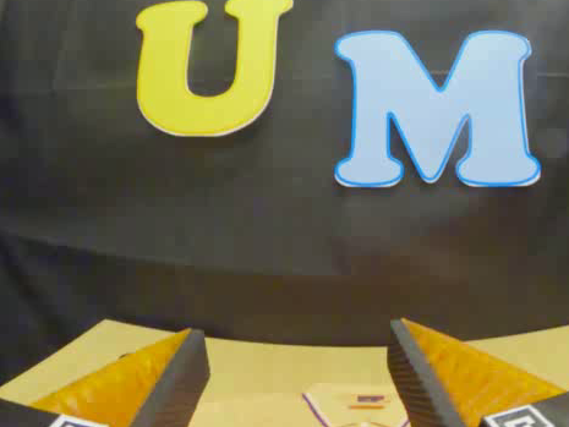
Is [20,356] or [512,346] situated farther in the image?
[20,356]

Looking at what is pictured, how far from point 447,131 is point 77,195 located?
830 mm

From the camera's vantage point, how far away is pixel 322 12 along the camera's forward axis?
70.3cm

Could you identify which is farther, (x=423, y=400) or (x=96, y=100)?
(x=96, y=100)

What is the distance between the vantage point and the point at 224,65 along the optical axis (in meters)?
0.77

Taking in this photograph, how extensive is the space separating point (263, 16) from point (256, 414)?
0.85 metres

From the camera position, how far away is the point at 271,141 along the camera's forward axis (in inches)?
29.74

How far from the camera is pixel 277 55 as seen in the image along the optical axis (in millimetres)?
733

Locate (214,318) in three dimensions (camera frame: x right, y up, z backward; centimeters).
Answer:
(-15.2, -26.5, -82.4)

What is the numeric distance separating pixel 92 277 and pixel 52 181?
282 mm

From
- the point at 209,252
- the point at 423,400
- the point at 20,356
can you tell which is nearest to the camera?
the point at 423,400

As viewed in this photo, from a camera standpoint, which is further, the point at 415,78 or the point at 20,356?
the point at 20,356

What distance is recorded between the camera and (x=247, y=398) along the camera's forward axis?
0.60m

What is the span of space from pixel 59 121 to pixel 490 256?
3.424ft

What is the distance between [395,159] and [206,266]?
0.46 metres

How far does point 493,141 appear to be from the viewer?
0.68 m

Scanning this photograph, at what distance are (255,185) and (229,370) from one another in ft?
1.36

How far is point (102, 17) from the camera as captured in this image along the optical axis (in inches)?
31.27

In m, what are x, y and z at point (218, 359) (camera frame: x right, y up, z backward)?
(-0.130, -0.332, -0.725)

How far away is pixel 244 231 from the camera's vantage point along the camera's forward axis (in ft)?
2.58

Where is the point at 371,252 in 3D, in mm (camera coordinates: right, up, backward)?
(169, -90, -753)

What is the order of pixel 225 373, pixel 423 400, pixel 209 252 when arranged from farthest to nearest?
pixel 209 252
pixel 225 373
pixel 423 400

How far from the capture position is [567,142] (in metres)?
0.64
